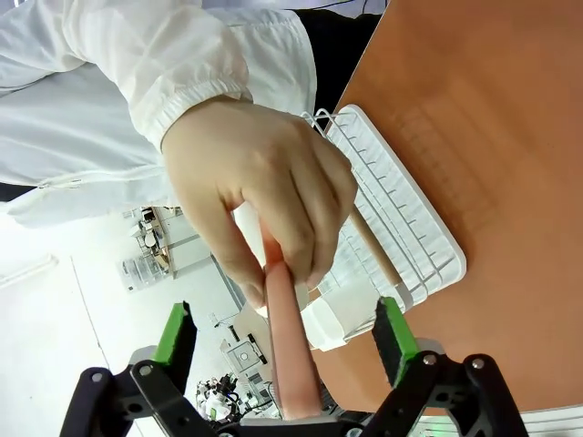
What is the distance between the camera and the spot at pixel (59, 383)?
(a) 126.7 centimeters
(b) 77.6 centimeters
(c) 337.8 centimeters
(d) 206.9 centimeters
c
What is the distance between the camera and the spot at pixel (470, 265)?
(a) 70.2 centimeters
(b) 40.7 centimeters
b
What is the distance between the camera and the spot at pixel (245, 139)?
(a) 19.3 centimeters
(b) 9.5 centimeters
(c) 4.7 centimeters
a
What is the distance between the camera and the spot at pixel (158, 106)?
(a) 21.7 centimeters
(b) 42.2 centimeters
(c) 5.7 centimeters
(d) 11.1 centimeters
a
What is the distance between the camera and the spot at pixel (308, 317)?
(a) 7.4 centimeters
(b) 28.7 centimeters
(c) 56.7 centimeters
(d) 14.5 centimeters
c
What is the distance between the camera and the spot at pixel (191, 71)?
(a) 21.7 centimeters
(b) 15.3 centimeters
a
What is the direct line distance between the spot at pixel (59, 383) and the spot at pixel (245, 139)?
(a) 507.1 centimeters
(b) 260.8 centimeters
a
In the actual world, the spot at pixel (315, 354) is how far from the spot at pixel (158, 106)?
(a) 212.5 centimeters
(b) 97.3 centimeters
b
